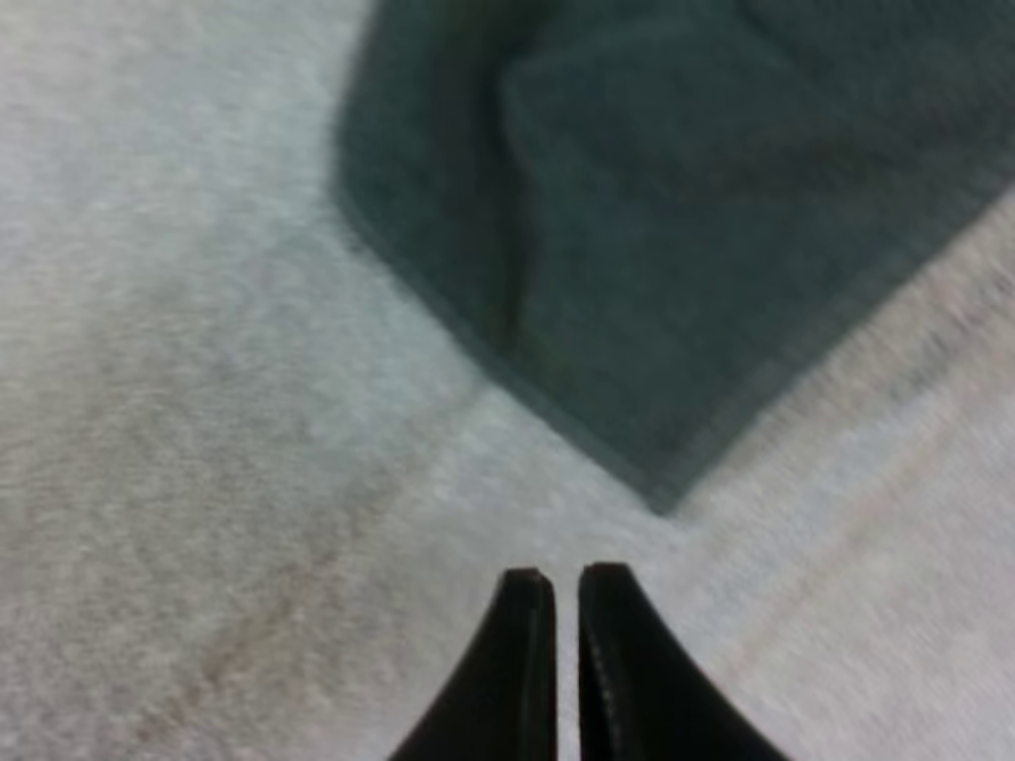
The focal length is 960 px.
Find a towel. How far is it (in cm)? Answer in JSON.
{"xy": [698, 222], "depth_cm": 33.0}
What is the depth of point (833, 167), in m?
0.337
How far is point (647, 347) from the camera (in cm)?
32.4
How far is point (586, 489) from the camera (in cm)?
32.0
